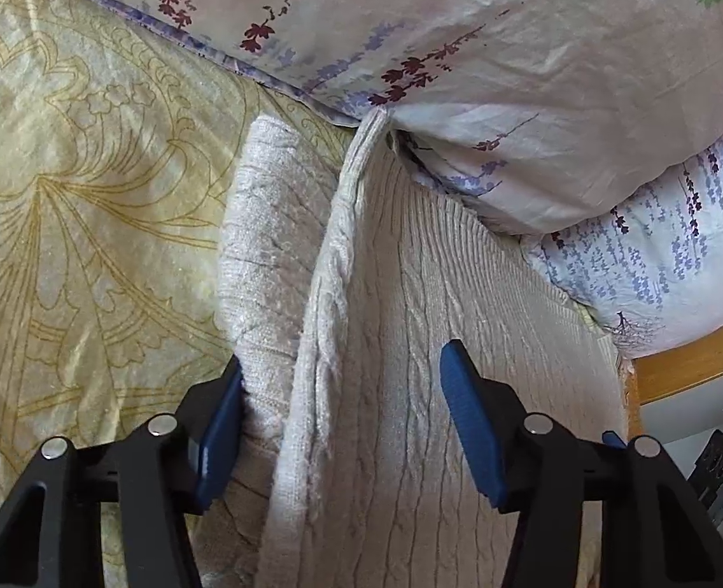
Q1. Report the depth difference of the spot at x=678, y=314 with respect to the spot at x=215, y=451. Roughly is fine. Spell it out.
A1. twenty-eight centimetres

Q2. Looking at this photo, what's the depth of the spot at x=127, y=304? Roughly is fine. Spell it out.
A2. ten centimetres

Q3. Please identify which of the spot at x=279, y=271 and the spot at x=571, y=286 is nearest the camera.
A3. the spot at x=279, y=271

